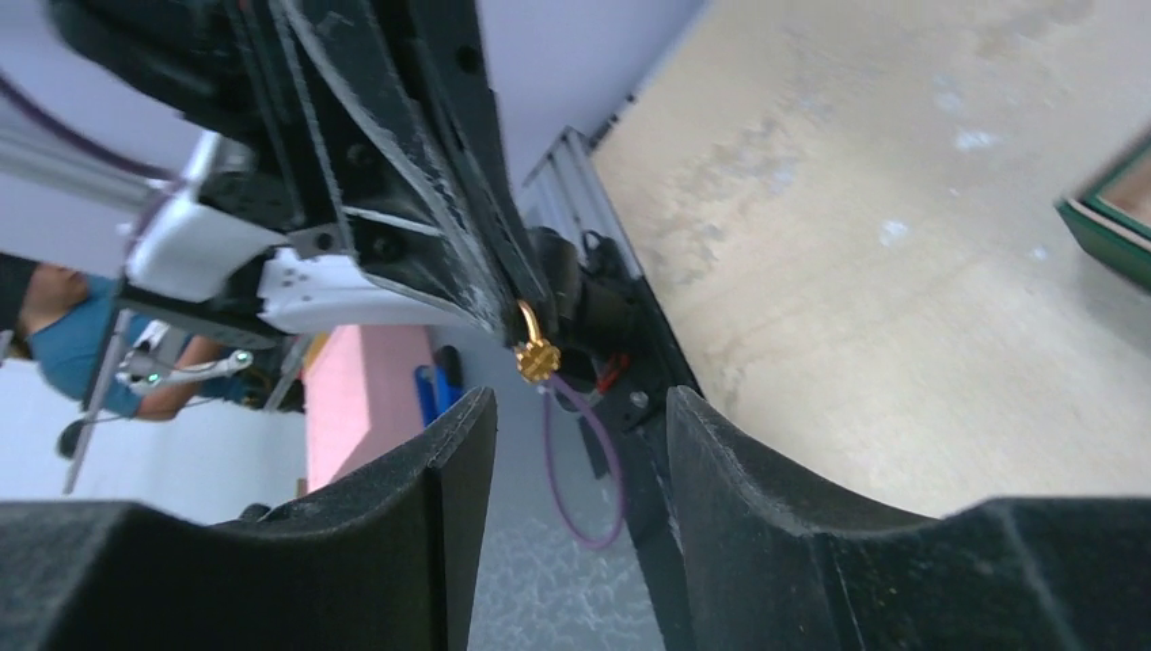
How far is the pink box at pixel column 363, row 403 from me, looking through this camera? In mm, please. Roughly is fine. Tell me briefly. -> The camera is separated from the pink box at pixel column 363, row 403 by 700 millimetres.
